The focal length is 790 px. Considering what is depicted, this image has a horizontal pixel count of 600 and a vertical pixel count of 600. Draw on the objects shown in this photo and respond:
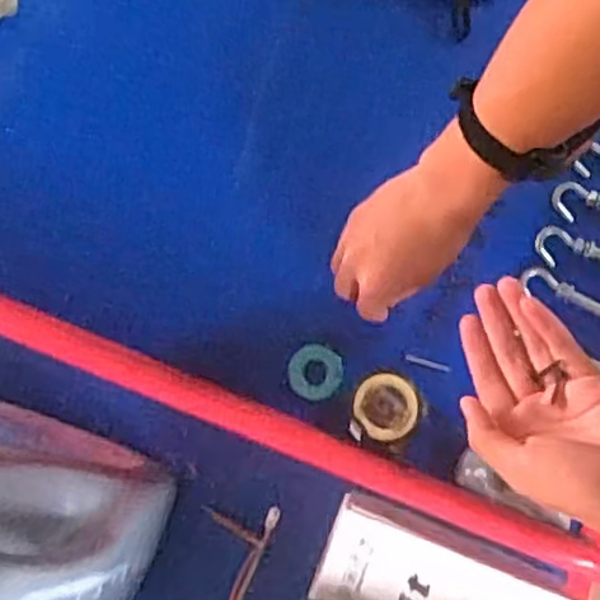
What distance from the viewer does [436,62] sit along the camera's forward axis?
750mm

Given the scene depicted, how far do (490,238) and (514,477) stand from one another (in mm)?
257

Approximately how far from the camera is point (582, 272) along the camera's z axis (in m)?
0.649

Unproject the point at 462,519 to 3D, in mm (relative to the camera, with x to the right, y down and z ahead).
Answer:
(102, 133, 506)

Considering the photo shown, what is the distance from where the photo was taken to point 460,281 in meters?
0.667

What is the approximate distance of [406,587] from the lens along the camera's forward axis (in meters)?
0.535

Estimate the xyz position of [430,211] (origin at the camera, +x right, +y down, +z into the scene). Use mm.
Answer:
(90, -61, 531)

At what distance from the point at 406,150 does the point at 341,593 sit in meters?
0.439

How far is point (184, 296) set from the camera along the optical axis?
0.824 m

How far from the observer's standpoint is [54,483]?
519 mm

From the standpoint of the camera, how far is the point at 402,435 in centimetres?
61.5

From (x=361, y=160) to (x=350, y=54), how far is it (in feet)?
0.368

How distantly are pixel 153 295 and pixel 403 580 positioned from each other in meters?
0.407

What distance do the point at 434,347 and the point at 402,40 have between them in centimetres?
30.7

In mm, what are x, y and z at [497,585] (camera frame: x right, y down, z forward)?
(129, 180, 529)

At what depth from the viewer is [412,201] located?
1.770 feet

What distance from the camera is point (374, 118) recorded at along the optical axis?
2.602ft

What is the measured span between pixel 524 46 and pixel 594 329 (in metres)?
0.303
